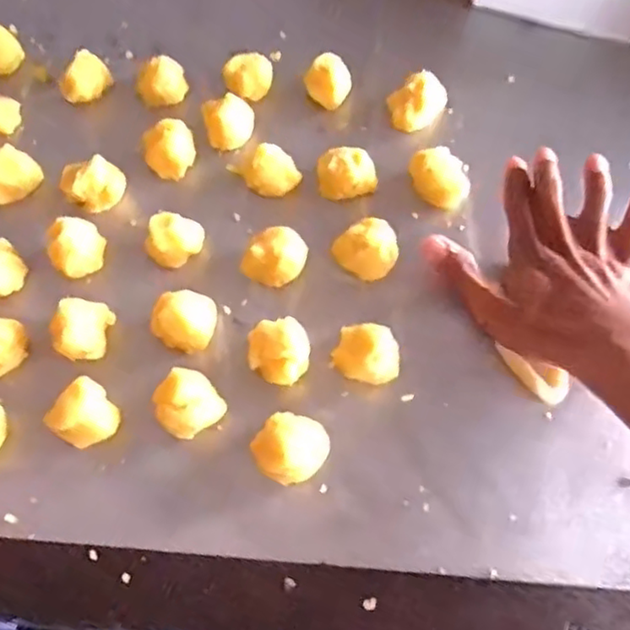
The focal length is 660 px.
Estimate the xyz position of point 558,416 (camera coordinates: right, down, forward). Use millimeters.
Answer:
(133, 55, 360)

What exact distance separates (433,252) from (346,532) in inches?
6.38

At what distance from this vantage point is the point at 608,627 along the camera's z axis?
30.8 cm

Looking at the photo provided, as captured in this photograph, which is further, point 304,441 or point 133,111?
point 133,111

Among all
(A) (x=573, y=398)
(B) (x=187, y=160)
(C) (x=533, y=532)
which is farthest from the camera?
(B) (x=187, y=160)

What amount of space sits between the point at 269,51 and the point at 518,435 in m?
0.324

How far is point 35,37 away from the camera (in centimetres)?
48.7

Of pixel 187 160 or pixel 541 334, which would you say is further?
pixel 187 160

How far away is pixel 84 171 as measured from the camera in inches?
15.93

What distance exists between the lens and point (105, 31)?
494 mm

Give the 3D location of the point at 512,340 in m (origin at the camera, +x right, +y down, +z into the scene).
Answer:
(0.109, 0.014, 0.366)

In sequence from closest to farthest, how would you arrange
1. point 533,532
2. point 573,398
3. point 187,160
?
1. point 533,532
2. point 573,398
3. point 187,160

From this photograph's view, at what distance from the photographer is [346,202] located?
1.392 ft

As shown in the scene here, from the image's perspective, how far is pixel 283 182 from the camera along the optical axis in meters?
0.419

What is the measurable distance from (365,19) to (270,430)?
1.117ft

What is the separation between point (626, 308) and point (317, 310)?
16.7 cm

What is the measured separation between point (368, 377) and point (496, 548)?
0.106 m

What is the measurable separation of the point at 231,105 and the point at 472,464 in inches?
10.60

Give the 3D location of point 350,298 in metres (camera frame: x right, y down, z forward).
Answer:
(0.022, -0.010, 0.396)

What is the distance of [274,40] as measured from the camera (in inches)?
19.43

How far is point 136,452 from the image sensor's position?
0.349 metres

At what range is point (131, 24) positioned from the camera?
19.55 inches

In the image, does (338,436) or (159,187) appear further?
(159,187)
